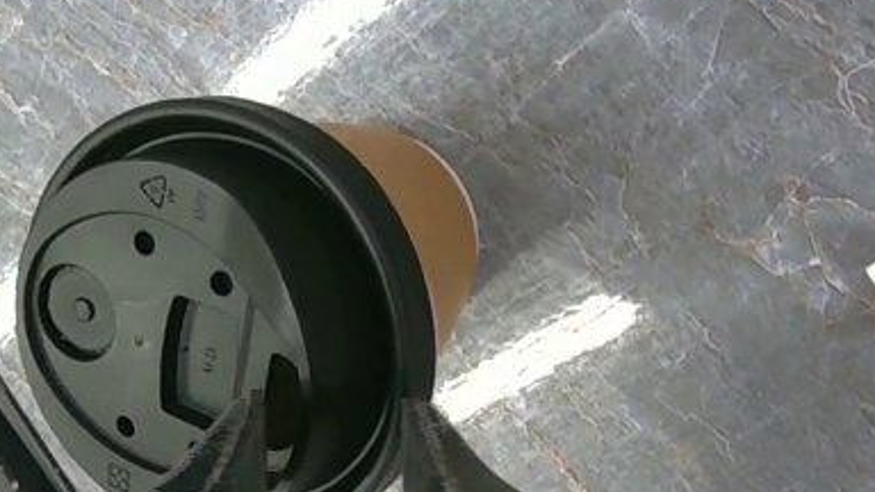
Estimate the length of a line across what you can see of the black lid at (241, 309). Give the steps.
True size ~ 8.0 cm
Endpoints: (23, 249), (433, 363)
Apparent size = sqrt((433 - 23)**2 + (363 - 249)**2) = 426 px
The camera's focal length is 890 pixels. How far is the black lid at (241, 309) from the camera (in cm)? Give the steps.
Distance = focal length * true size / apparent size = 890 * 8.0 / 426 = 16.7 cm
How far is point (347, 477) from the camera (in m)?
0.159
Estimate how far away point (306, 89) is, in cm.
25.1
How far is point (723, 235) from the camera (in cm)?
21.8
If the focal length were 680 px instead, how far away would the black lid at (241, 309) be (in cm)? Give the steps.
Distance = focal length * true size / apparent size = 680 * 8.0 / 426 = 12.8 cm
